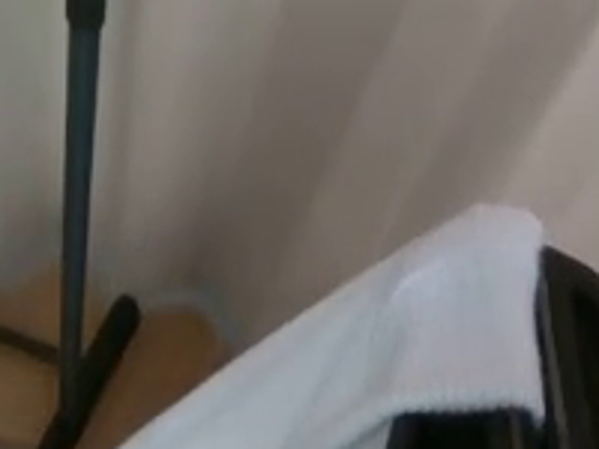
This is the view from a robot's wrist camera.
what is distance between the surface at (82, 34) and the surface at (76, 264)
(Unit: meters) 0.300 m.
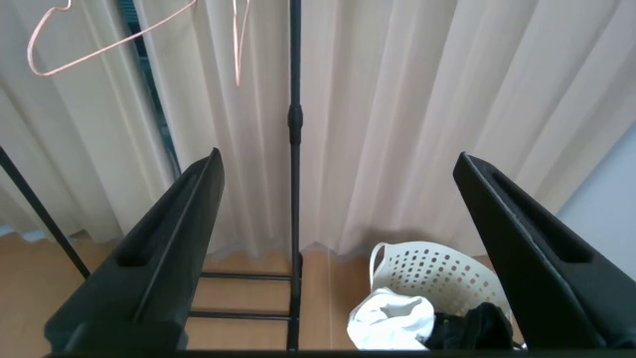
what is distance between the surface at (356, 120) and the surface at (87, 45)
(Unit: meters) 0.729 m.
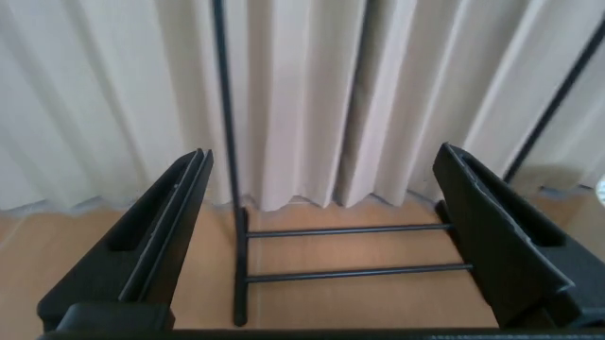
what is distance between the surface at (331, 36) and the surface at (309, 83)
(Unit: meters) 0.145 m.
